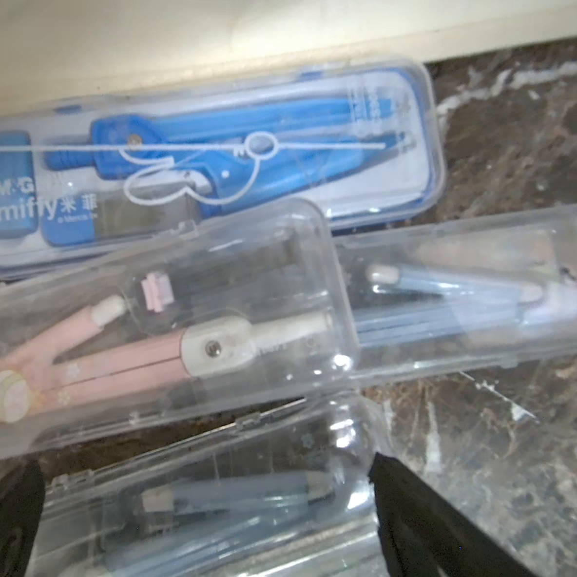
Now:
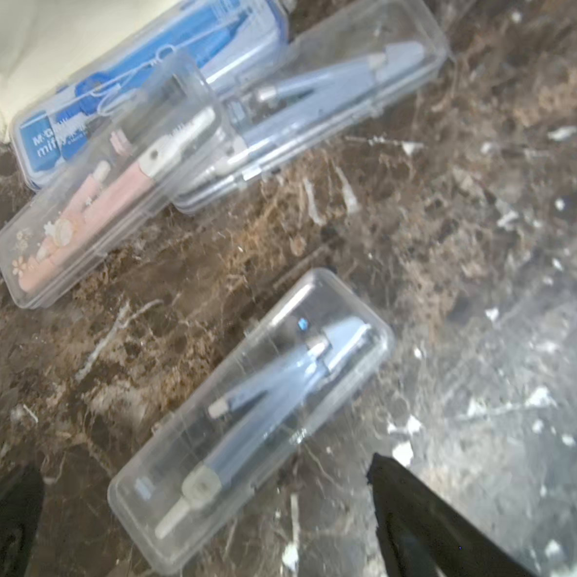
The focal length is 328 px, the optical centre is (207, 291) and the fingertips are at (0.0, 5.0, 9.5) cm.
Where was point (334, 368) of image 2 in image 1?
out of view
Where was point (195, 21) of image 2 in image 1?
[318, 116]
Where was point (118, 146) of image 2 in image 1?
[153, 302]
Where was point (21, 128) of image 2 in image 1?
out of view
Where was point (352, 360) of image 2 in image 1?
out of view
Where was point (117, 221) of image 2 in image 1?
[118, 419]
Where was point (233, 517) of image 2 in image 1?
out of view
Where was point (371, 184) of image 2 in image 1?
[462, 443]
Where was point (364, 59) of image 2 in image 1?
[517, 287]
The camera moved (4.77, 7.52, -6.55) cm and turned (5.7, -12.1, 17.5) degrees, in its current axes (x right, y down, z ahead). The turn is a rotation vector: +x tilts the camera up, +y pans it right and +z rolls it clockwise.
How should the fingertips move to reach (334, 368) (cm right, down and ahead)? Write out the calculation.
Same point in image 1: out of view, so can't triangulate
Depth by eye ~ 13.6 cm
Right of the camera ~ 5.3 cm
Down from the camera ~ 3.0 cm
From the fingertips = (right, down, depth) - fingertips = (5.3, 3.0, 13.6) - (0.0, 5.0, 9.5) = (5.3, -2.0, 4.1) cm
Between the fingers? no
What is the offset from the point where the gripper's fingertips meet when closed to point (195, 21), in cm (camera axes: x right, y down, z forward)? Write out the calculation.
Same point in image 1: (318, 116)
Lens distortion: small
With the camera's turn undone = (318, 116) rotated by (-5.7, 12.1, -17.5) degrees = (336, 108)
Parallax in x = 336 - 195 = 141 px
Pixels from centre = 336 - 207 = 129 px
Depth = (focal length * move right - pixels from centre * move ahead) / parallax = (328 * 4.77 - 129 * (-6.55)) / 141 = (1564.56 - (-844.95)) / 141 = 2409.51 / 141 = 17.1 cm
Right of the camera ~ -0.6 cm
Down from the camera ~ -13.2 cm
From the fingertips = (right, down, depth) - fingertips = (-0.6, -13.2, 17.1) - (0.0, 5.0, 9.5) = (-0.6, -18.2, 7.6) cm
Between the fingers? no
